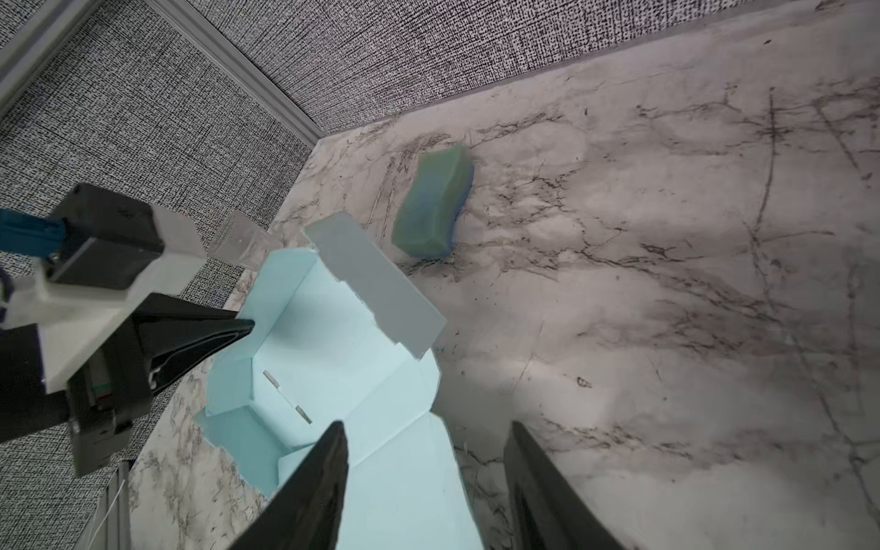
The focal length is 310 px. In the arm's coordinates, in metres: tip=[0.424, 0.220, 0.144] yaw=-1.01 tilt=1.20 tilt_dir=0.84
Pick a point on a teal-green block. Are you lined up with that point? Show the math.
Teal-green block: at (433, 210)
Spot straight below the gripper: (553, 471)
Offset right in the image ≈ -0.052 m
Offset up in the image ≈ 0.200 m
Image right, in the arm's axes = (cos(yaw), sin(yaw)) = (cos(-1.01), sin(-1.01)) = (0.532, -0.847)
Image up, in the arm's axes = (-sin(yaw), cos(yaw)) = (0.847, 0.532)
Move = offset right × image right + offset up × image up = -0.052 × (0.532, -0.847) + 0.200 × (0.847, 0.532) = (0.142, 0.150) m
Goal = tip + move = (0.424, 0.220) + (0.142, 0.150) = (0.566, 0.370) m
Distance to move = √(0.142² + 0.150²) = 0.207 m
Lined up (within 0.02 m)? 0.207 ≥ 0.02, so no
